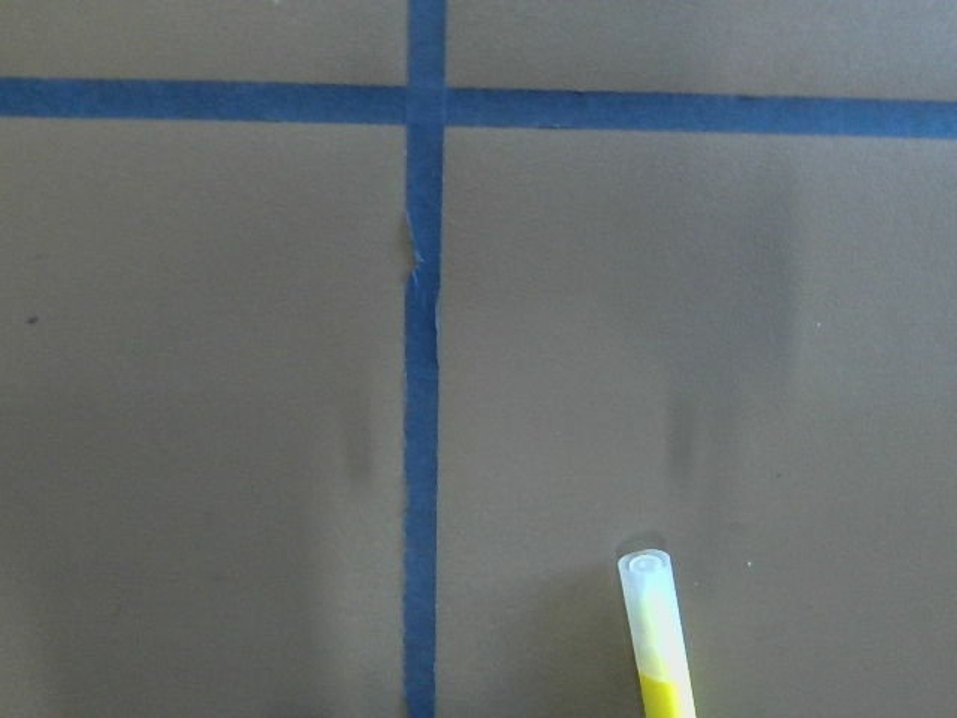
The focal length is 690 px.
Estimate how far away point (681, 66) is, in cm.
18.9
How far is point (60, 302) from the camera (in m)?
0.19
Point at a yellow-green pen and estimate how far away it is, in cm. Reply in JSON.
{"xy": [655, 634], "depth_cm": 21.3}
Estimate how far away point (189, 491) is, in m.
0.21
